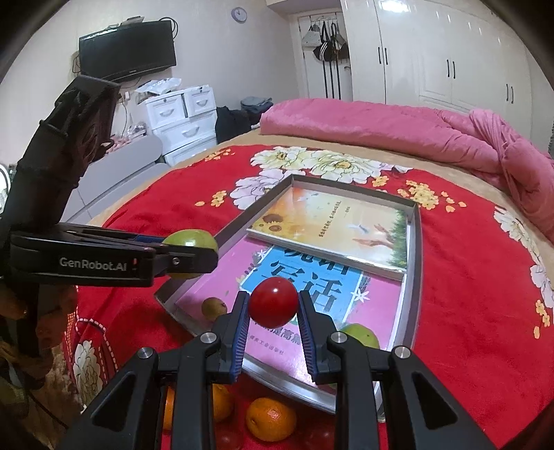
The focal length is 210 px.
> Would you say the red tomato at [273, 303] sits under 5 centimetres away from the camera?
no
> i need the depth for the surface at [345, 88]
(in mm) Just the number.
2387
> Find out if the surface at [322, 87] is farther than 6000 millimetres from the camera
no
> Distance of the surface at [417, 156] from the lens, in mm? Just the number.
518
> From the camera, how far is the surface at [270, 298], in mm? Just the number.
104
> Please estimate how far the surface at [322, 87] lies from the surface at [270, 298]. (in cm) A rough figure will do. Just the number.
351
